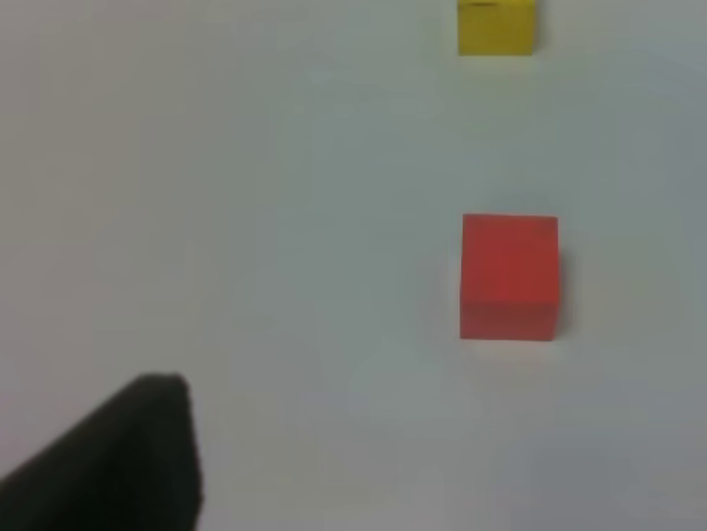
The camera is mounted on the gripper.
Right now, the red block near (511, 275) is 24 cm from the gripper tips.
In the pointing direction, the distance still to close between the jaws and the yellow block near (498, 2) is 35 cm.
